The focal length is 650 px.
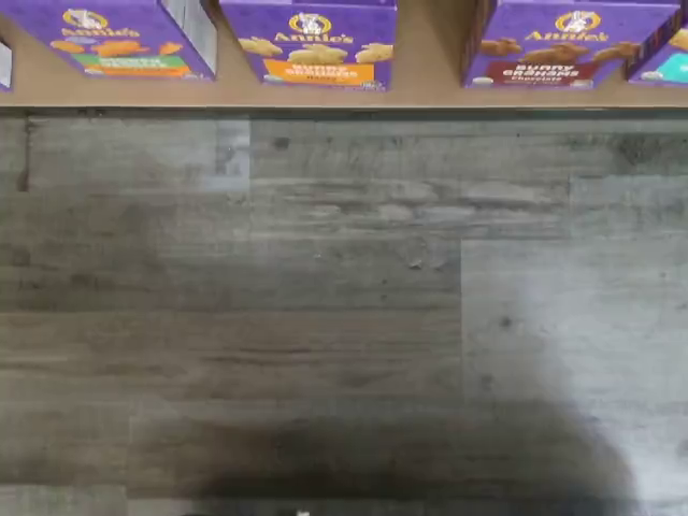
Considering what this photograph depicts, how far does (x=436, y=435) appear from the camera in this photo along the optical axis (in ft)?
2.45

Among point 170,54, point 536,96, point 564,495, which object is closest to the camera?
point 170,54

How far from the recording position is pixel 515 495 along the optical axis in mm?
740

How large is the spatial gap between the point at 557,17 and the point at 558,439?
0.46m

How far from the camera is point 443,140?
76.1 cm

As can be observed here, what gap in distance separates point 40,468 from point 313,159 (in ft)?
1.57

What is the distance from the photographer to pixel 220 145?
30.22 inches

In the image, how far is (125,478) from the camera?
0.75 meters

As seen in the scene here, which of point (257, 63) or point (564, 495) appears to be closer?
point (257, 63)

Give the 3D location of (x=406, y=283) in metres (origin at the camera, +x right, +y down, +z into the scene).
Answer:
(0.063, 0.016, 0.754)

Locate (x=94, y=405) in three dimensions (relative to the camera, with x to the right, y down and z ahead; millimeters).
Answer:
(-302, 158, 759)

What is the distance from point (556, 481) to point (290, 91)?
0.52 meters

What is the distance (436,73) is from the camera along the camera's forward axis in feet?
2.28

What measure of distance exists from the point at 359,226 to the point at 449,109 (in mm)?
166

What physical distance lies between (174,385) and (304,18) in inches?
17.50

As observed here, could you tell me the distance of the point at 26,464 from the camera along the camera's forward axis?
75.9cm

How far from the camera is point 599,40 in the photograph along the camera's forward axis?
1.817 ft

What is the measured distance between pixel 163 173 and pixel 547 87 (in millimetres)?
442

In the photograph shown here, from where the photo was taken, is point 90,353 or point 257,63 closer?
point 257,63

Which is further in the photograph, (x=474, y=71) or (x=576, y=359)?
(x=576, y=359)

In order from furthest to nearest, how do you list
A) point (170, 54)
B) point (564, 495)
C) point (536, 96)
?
point (564, 495), point (536, 96), point (170, 54)

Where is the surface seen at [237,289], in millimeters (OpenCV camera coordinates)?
(-136, 23, 759)

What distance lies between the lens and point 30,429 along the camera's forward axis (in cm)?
76.0
